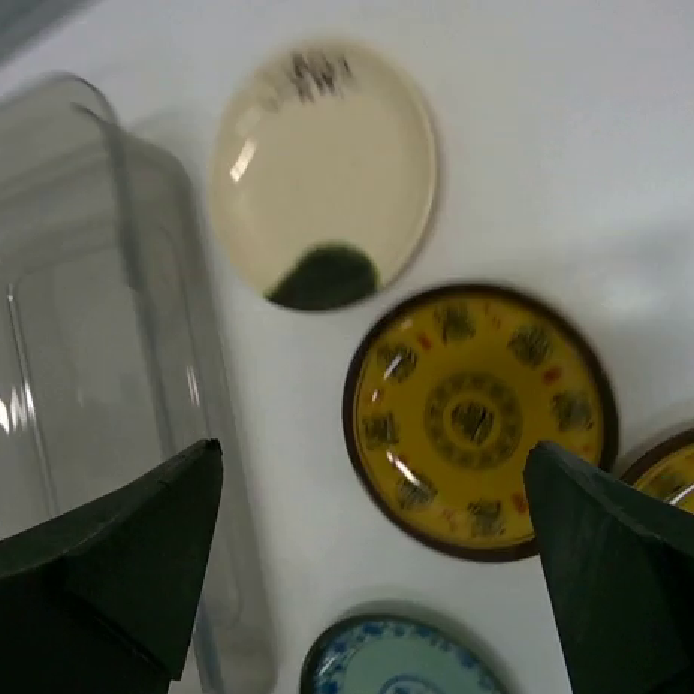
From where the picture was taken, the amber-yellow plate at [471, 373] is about 32.1 cm away.
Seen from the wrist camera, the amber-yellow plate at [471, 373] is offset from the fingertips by 5.1 cm to the right.
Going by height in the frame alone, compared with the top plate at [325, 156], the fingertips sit lower.
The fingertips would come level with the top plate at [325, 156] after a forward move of 24.4 cm.
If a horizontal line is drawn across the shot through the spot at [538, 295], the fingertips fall below it.
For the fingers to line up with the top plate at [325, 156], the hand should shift 3.0 cm to the left.
